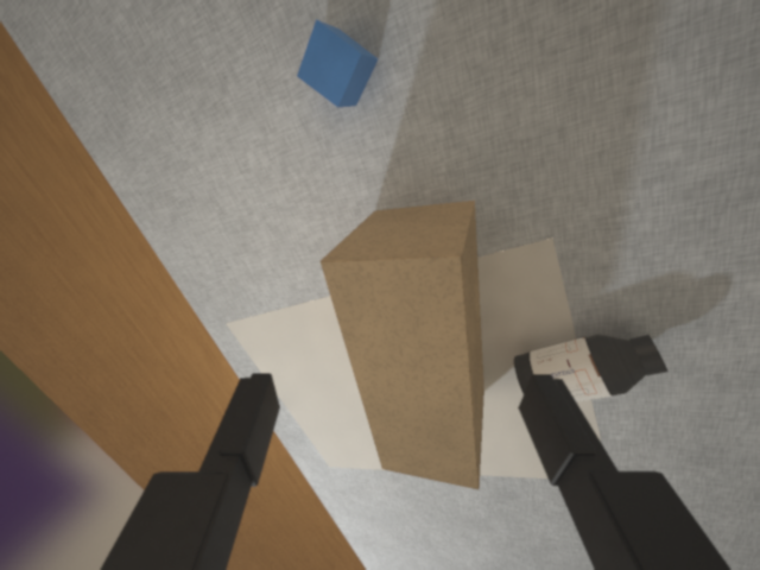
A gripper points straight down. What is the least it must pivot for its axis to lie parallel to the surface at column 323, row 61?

90 degrees

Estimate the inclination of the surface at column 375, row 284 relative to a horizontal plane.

0 degrees

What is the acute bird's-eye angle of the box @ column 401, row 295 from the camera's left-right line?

79 degrees

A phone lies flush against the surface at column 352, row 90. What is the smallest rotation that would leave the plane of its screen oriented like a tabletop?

89 degrees

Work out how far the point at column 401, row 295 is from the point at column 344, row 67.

6.1 inches

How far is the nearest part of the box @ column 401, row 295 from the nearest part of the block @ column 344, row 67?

3.3 inches

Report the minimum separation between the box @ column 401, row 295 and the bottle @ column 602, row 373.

1.1 inches

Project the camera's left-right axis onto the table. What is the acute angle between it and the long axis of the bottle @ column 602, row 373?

36 degrees

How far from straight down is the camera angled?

35 degrees

